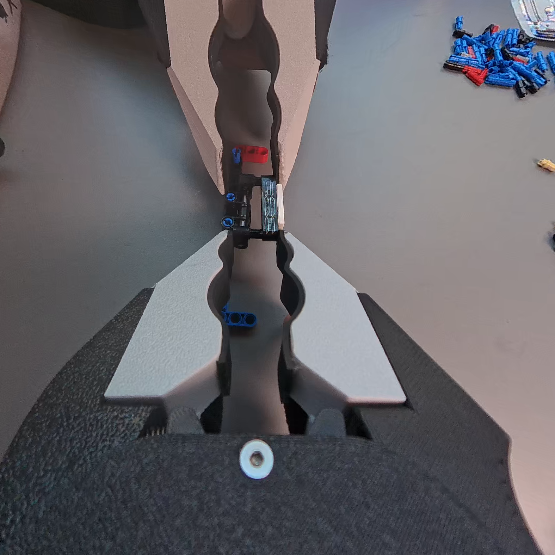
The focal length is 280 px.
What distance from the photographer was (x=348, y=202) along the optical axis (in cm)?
19.3

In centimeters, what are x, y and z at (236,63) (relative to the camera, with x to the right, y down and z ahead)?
(-2.9, -14.7, 18.4)

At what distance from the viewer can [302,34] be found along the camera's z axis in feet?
0.421

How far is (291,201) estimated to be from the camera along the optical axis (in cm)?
18.7

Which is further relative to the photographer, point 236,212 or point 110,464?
point 236,212

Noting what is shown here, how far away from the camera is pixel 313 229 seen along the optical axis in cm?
18.3

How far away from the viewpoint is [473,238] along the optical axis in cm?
19.8

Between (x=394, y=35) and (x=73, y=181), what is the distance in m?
0.298

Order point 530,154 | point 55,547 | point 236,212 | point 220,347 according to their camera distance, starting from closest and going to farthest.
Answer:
point 55,547 < point 220,347 < point 236,212 < point 530,154

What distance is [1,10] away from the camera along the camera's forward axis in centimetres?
17.0

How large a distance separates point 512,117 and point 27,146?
36.6 cm

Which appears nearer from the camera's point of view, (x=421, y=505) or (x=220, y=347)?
(x=421, y=505)

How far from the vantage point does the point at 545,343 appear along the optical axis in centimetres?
18.2

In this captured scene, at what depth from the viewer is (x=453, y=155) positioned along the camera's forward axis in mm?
219

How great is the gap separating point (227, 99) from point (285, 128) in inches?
3.92

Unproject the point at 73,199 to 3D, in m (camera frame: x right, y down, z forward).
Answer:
(-0.127, -0.049, 0.164)

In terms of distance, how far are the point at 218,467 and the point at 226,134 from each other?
0.201 m

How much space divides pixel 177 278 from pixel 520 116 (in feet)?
1.007

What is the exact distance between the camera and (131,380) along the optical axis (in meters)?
0.066

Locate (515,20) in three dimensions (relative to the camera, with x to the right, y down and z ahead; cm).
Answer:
(23.5, -25.7, 28.4)

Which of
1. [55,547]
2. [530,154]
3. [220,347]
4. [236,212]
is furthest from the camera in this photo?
[530,154]

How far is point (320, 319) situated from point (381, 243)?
12.0cm

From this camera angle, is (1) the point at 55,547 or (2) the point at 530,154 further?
(2) the point at 530,154
